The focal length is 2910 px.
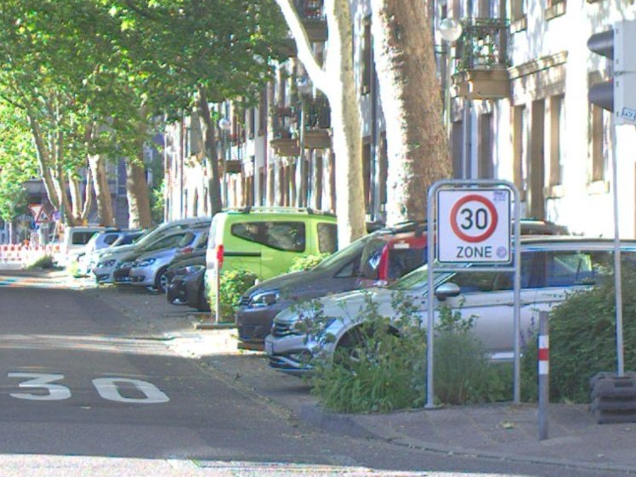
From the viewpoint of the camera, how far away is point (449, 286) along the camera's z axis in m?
28.0

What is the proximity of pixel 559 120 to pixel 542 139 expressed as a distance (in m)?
1.88

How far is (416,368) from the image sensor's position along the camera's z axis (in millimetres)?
24103

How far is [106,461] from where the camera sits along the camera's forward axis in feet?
64.8

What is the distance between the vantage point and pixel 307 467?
19.7m

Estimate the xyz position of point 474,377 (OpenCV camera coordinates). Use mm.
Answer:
(1254, 1108, 23374)

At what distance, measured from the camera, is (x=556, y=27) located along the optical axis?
5458cm

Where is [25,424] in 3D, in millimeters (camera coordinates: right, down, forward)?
(-2273, 1443, 22631)

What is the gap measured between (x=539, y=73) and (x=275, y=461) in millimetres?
36539

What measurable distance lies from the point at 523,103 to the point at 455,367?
115ft

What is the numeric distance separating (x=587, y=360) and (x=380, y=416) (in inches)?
77.2

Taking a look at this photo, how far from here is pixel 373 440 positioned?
73.5 feet

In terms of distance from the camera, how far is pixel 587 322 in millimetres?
24155

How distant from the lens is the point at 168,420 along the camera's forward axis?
23698 millimetres

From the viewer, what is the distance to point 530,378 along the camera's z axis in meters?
23.6

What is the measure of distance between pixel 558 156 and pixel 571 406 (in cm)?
3310

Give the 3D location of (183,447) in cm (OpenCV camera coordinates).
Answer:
(-98, 151, 2114)

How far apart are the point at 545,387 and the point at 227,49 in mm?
43720
